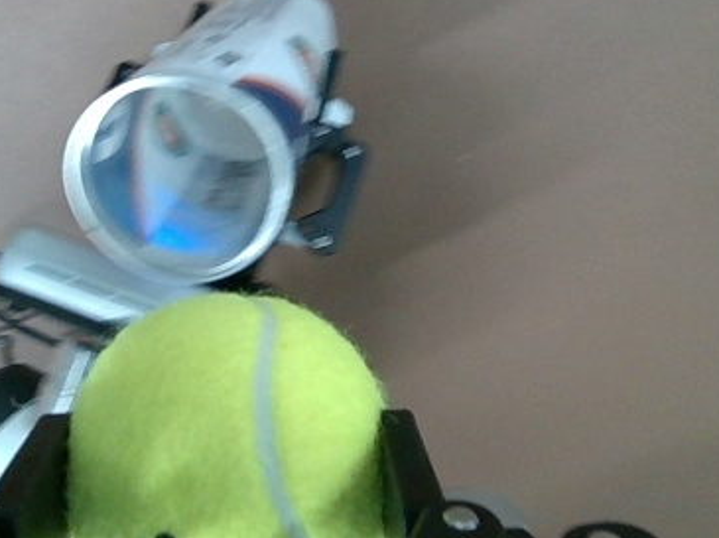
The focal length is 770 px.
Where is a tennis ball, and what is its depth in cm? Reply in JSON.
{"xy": [225, 471], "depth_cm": 12.4}
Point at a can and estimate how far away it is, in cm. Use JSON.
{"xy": [182, 162], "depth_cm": 33.9}
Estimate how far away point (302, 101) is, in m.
0.299
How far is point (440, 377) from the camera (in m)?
0.536
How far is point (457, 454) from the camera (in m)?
0.563
